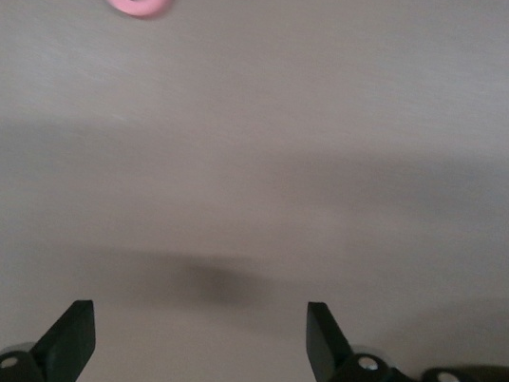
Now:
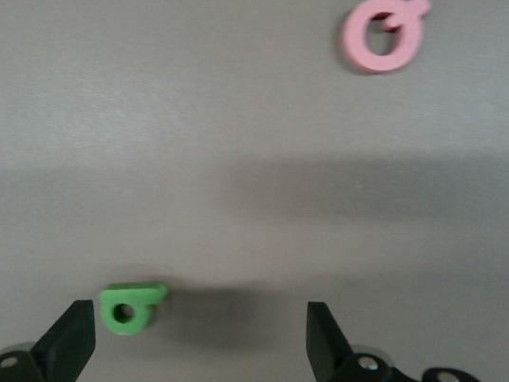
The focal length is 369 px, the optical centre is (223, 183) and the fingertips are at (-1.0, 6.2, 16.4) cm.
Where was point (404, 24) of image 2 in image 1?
out of view
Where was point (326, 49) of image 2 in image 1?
out of view
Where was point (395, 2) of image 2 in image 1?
out of view
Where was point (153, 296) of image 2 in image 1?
out of view
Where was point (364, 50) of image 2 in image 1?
out of view
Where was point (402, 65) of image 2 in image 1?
[154, 12]
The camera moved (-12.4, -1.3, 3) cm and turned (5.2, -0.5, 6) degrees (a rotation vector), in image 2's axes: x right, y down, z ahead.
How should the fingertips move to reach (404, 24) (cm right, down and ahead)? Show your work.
In image 1: out of view, so can't triangulate
Depth ≈ 16.2 cm
Right of the camera = (x - centre x) * depth / focal length = (404 - 223) * 16.2 / 369 = 7.9 cm
Down from the camera = (y - centre y) * depth / focal length = (24 - 183) * 16.2 / 369 = -7.0 cm
From the fingertips = (right, down, depth) - fingertips = (7.9, -7.0, 16.2) - (-1.0, 6.2, 16.4) = (8.9, -13.2, -0.2) cm
If I closed now, would that point be between the fingertips? no
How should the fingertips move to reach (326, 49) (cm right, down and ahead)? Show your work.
In image 1: out of view, so can't triangulate
Depth ≈ 17.3 cm
Right of the camera = (x - centre x) * depth / focal length = (326 - 223) * 17.3 / 369 = 4.8 cm
Down from the camera = (y - centre y) * depth / focal length = (49 - 183) * 17.3 / 369 = -6.3 cm
From the fingertips = (right, down, depth) - fingertips = (4.8, -6.3, 17.3) - (-1.0, 6.2, 16.4) = (5.8, -12.5, 0.9) cm
If I closed now, would that point be between the fingertips? no
